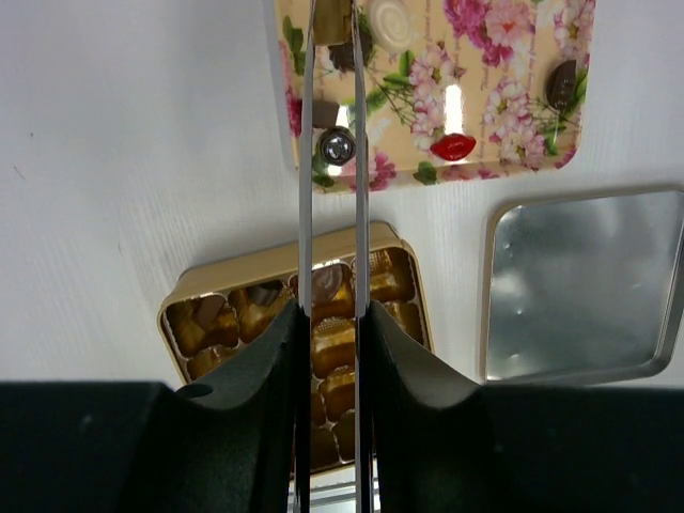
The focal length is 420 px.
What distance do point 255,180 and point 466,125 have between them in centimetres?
16.1

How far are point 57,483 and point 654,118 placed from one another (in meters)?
0.42

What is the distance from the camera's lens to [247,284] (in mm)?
277

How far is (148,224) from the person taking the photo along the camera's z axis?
0.31 meters

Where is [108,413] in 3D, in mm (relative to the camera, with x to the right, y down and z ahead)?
(-19, 12, 33)

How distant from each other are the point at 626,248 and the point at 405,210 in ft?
0.67

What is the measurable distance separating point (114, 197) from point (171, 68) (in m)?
0.10

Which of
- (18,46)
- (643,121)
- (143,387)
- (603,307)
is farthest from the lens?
(603,307)

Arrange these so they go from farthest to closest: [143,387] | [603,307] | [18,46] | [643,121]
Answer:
[603,307] → [643,121] → [18,46] → [143,387]

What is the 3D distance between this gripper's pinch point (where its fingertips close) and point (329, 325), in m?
0.16

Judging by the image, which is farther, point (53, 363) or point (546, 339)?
point (546, 339)

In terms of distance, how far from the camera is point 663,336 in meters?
0.40

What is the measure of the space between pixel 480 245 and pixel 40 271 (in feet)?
1.14

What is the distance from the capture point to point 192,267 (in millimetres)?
327

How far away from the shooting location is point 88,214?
0.30 meters

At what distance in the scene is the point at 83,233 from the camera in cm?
30.9

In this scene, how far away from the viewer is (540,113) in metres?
0.31

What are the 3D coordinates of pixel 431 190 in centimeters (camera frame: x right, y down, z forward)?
(6.9, -5.3, 32.7)

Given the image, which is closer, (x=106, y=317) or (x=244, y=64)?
(x=244, y=64)

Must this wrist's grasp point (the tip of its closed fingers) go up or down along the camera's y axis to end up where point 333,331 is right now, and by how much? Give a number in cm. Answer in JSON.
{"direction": "down", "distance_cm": 3.6}

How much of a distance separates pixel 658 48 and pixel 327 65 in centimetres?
24.7

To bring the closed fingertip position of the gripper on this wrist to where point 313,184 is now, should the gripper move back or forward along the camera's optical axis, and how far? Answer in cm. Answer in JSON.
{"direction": "forward", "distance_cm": 15.3}

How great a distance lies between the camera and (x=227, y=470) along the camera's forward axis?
46mm

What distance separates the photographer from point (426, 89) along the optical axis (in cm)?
29.7

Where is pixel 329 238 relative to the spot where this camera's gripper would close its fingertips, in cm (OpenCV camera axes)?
(-0.7, -3.3, 16.8)

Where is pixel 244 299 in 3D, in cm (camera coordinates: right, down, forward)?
(-7.4, 3.1, 31.4)
